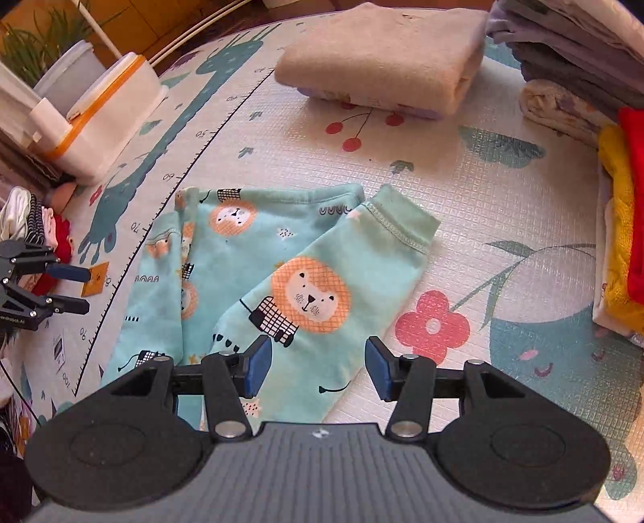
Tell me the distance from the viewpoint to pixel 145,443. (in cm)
approx. 4.4 centimeters
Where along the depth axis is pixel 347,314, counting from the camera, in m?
approx. 0.228 meters
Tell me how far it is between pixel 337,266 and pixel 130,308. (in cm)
approx. 27.8 centimeters
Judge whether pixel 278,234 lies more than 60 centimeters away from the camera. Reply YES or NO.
NO
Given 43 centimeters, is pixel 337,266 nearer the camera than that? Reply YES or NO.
YES
